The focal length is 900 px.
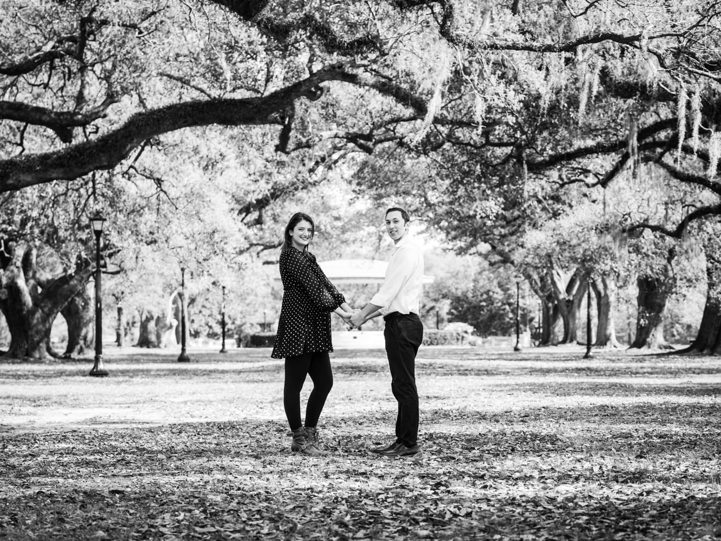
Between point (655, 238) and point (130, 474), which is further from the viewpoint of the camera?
point (655, 238)

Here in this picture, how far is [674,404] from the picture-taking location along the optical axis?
11.9m

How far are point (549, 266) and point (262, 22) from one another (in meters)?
23.7

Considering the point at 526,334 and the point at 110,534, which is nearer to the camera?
the point at 110,534

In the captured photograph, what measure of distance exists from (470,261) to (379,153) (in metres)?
35.0

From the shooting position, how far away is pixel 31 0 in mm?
16434

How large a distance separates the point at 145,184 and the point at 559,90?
36.2 feet

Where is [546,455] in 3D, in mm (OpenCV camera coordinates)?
(1485, 1479, 7185)

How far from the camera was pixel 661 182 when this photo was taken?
18.3 metres

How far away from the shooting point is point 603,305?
38.6 m

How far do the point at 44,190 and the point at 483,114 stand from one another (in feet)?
37.3

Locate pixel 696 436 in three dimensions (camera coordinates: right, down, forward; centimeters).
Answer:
(312, 154, 836)

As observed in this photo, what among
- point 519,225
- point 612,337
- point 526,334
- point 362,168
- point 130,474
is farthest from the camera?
point 526,334

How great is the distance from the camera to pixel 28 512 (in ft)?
17.1

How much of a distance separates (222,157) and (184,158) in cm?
114

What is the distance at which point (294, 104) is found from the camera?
45.3ft

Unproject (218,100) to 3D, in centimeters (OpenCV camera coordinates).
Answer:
(-206, -246, 1296)

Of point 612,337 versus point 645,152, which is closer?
point 645,152

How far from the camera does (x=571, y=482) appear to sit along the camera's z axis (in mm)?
5973

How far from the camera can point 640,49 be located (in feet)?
39.9

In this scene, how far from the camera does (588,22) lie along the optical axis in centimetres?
1279

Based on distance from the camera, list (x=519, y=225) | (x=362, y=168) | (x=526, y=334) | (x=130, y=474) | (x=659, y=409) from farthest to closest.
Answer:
(x=526, y=334) → (x=519, y=225) → (x=362, y=168) → (x=659, y=409) → (x=130, y=474)

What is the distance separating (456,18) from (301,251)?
544cm
